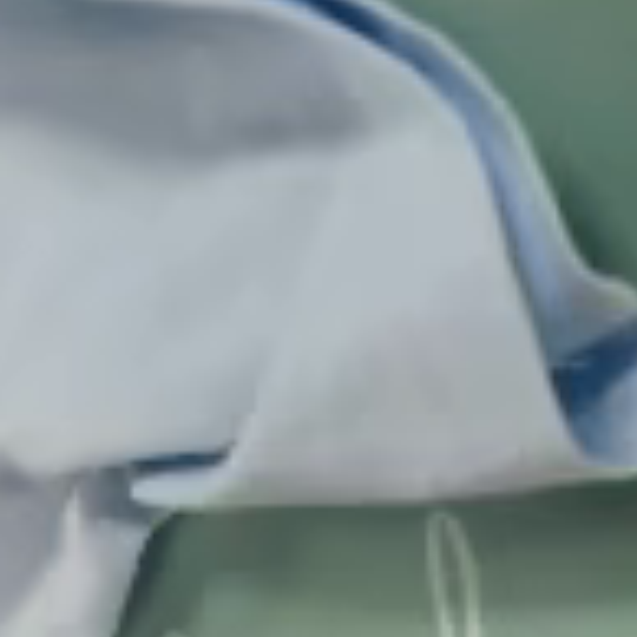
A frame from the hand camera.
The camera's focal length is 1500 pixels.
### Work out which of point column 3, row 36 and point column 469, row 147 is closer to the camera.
Looks like point column 469, row 147.

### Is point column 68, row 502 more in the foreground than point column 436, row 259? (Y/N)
N

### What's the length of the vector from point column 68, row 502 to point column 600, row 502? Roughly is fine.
The distance is about 4 inches.

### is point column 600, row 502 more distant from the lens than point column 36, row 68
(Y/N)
N

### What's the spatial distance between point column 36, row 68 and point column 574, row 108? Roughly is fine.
The distance is about 4 inches.

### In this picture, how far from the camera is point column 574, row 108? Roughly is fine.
The depth is 8 inches.

